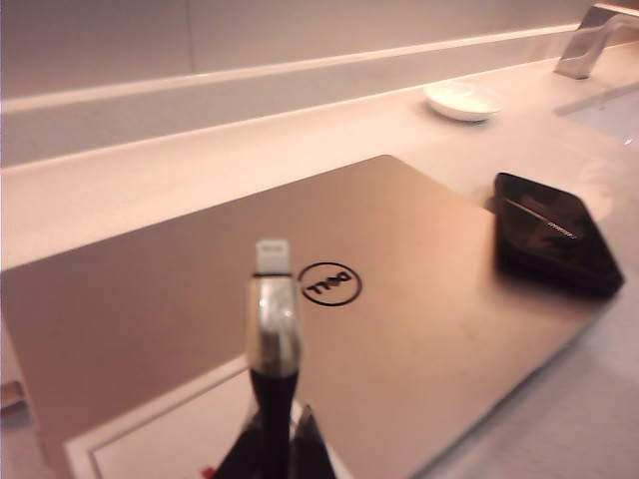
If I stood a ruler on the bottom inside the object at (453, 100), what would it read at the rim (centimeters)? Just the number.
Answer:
1.5
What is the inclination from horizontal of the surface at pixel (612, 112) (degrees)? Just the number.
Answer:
10
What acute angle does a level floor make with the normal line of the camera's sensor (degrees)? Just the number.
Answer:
38
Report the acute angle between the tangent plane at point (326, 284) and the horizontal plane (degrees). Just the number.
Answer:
0
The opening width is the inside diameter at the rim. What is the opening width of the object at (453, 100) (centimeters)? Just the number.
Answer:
8.9
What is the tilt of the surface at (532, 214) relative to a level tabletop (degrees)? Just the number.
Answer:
12
